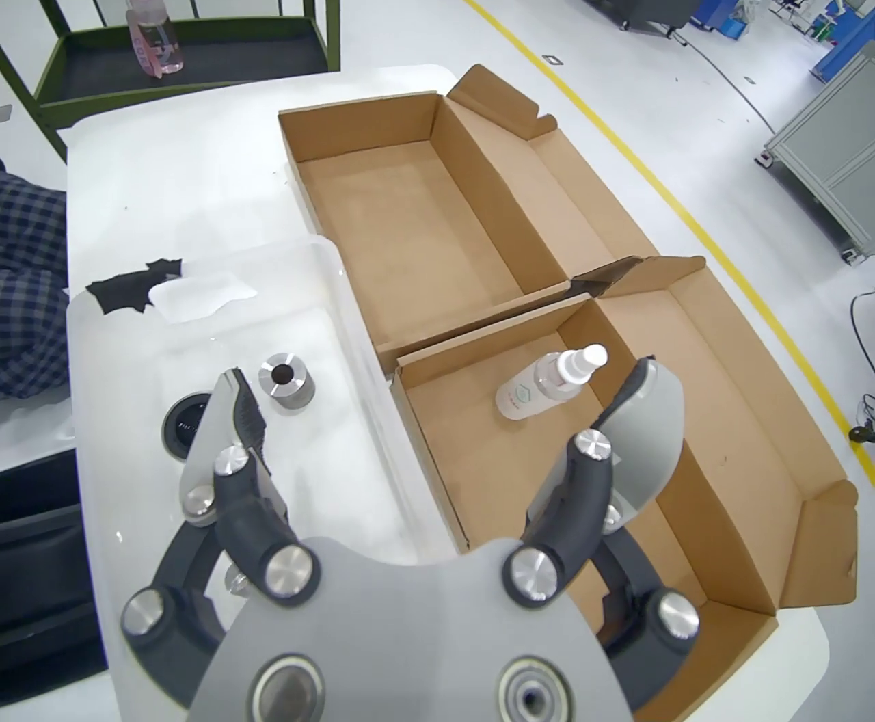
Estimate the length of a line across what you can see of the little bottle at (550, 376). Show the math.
True span ≈ 3.9 cm
Opposite edges: (540, 357), (564, 402)
Span in the image = √((564 - 540)² + (402 - 357)²) = 51 px
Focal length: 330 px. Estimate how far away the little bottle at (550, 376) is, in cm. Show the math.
Distance = focal length × true span / span in the image = 330 × 3.9 / 51 = 25.2 cm
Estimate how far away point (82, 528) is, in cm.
47.6
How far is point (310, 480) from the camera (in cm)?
28.6
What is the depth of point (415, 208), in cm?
41.8
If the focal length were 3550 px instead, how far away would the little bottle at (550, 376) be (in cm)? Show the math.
Distance = focal length × true span / span in the image = 3550 × 3.9 / 51 = 271.5 cm
